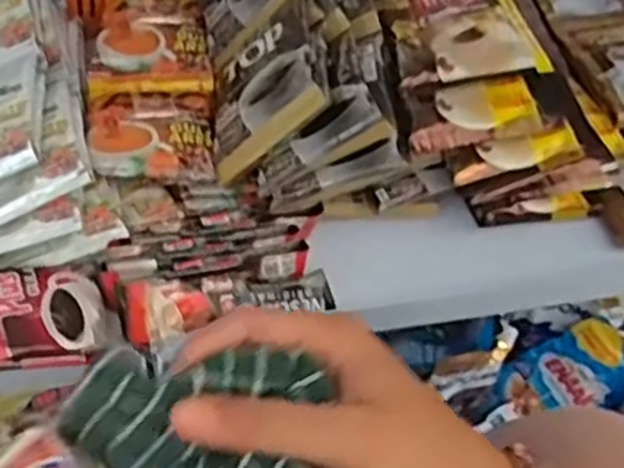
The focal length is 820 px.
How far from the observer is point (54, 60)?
511 mm

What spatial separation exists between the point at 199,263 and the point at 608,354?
1.712ft

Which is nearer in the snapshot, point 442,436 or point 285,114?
point 442,436

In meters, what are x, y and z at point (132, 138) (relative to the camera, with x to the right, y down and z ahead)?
(-0.111, -0.059, 0.492)

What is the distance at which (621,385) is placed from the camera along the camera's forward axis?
33.97 inches

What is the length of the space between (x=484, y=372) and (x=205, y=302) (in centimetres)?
38.7

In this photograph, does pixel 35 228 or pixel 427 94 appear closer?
pixel 35 228

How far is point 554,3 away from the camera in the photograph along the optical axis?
0.65 m

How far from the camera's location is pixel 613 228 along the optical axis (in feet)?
1.92

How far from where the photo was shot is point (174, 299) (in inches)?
18.03

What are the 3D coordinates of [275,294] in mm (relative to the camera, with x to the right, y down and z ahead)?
(-22, 35, 477)

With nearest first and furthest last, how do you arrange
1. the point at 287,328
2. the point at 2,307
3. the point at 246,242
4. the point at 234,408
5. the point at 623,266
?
the point at 234,408 → the point at 287,328 → the point at 2,307 → the point at 246,242 → the point at 623,266

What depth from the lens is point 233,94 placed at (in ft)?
1.66

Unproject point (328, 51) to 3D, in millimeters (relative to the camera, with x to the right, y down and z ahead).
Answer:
(8, -111, 503)

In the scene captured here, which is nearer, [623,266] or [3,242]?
[3,242]

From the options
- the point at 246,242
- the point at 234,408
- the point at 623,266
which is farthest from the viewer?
the point at 623,266

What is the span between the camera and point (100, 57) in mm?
544

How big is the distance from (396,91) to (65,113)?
8.01 inches

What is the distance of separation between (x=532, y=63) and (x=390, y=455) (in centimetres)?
30.2

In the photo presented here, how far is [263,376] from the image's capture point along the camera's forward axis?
0.29 m

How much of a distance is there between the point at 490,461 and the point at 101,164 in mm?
280

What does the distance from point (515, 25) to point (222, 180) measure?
0.694ft

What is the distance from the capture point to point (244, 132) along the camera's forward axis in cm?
48.6
